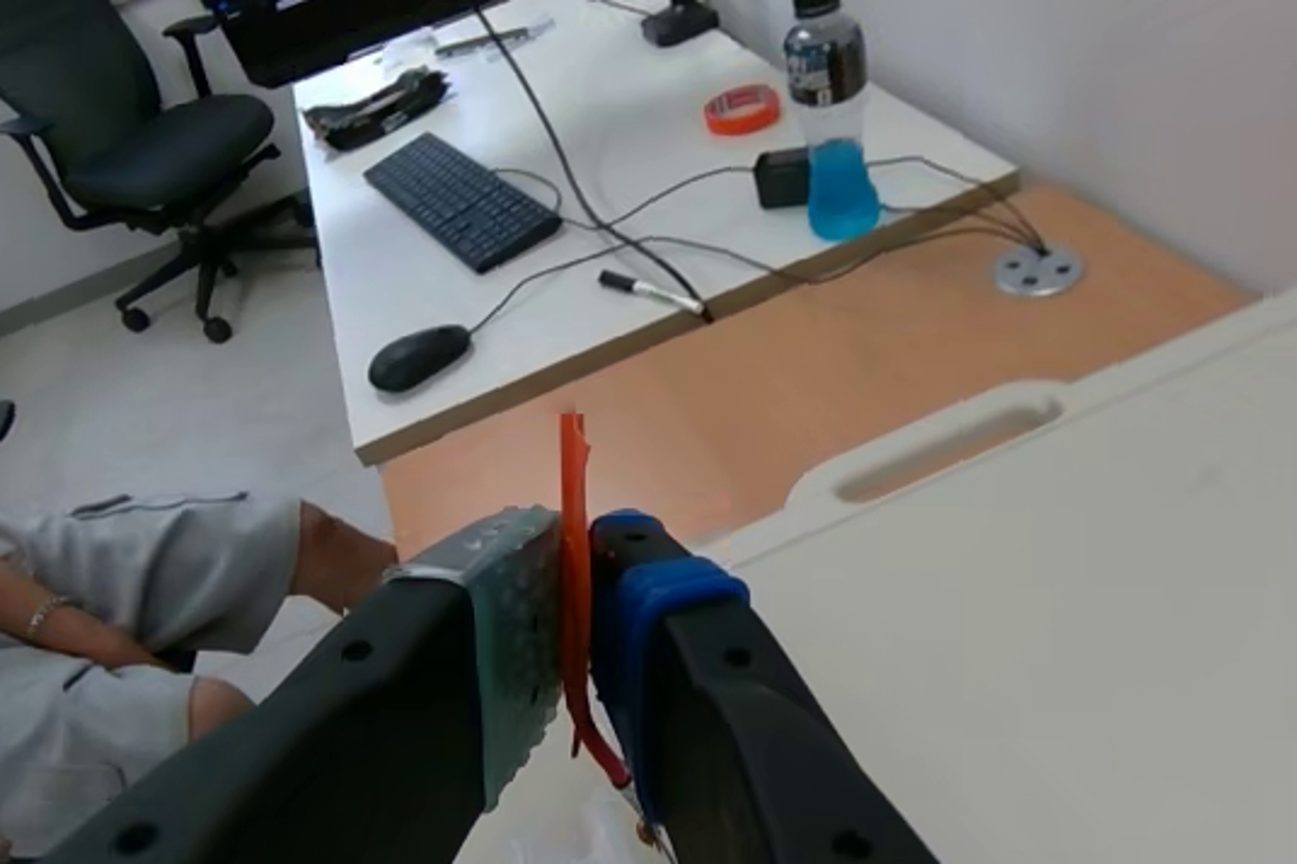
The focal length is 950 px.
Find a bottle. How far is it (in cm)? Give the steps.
Location: (823, 47)
Edges: (802, 112), (865, 106)
Size in the image = √((865 − 802)² + (112 − 106)²) = 63 px
Physical size ≈ 5.6 cm
Distance = focal length × physical size / size in the image = 950 × 5.6 / 63 = 84.4 cm
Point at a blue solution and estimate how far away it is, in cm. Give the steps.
Location: (843, 202)
Edges: (844, 139), (844, 240)
Size in the image = 240 − 139 = 101 px
Physical size ≈ 9.2 cm
Distance = focal length × physical size / size in the image = 950 × 9.2 / 101 = 86.5 cm
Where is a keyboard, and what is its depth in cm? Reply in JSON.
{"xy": [456, 202], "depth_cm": 114.3}
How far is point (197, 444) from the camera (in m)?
2.29
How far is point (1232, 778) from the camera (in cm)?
28.0
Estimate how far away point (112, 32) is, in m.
2.53
